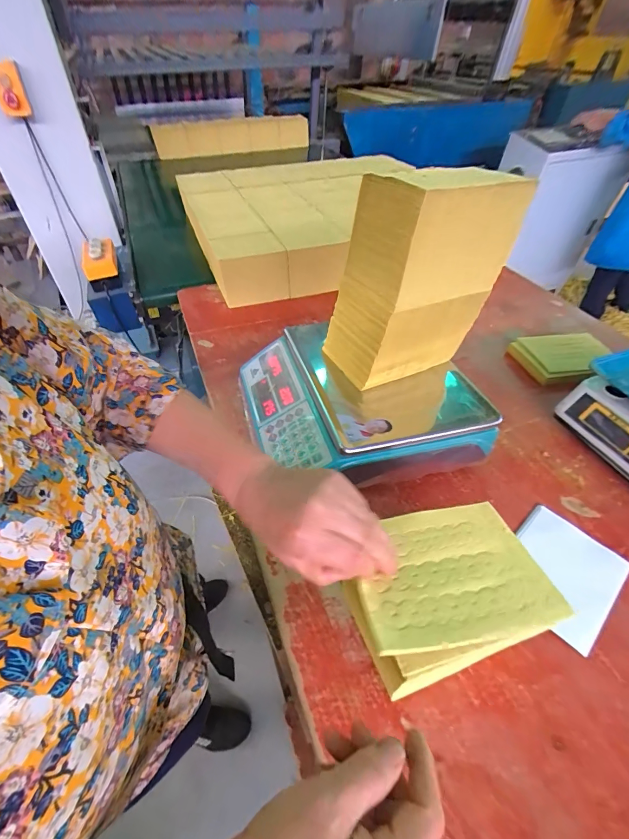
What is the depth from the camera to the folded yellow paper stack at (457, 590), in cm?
30.7
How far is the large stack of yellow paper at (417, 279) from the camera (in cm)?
49.0
